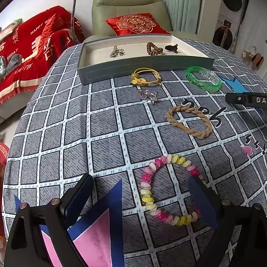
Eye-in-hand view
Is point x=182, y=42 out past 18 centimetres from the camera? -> yes
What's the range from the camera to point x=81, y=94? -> 18.8 centimetres
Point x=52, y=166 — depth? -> 12.5 centimetres
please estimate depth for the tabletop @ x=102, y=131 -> 14.7 centimetres
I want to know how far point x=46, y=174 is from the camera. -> 11.9 centimetres
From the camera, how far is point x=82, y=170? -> 12.0 centimetres
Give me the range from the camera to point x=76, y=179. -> 11.6 centimetres
